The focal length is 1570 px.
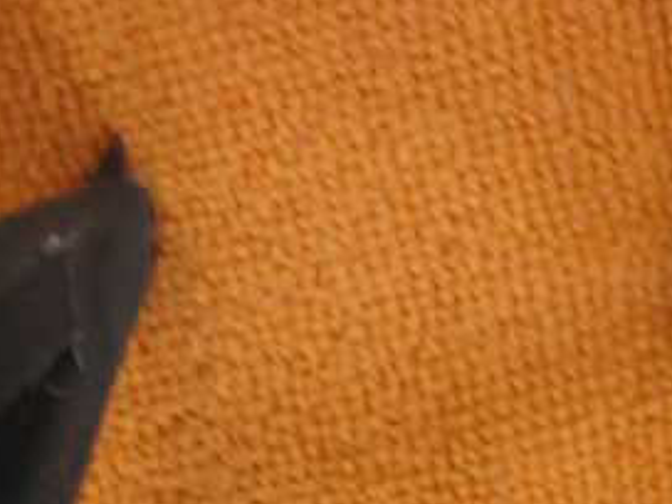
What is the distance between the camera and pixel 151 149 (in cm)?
16.2

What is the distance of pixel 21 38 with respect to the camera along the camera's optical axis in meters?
0.161

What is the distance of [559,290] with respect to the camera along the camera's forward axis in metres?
0.156

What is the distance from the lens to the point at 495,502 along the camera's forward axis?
17.0 cm

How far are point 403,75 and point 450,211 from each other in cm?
1.5

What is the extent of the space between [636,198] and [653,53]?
1.5 cm

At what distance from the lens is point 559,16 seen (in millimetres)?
155

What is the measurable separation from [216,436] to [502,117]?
0.046 m

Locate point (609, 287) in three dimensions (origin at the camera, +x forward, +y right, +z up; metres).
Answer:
(0.162, 0.028, -0.004)

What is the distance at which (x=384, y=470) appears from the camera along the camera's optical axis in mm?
170

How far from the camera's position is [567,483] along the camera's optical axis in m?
0.163

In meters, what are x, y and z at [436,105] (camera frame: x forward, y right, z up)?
(0.159, 0.010, 0.015)

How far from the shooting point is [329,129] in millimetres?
161

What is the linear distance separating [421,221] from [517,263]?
0.011 metres

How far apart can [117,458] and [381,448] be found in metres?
0.028

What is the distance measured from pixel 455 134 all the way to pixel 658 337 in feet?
0.100

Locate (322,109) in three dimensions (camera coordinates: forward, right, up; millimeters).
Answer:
(160, -1, 14)

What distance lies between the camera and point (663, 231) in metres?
0.161
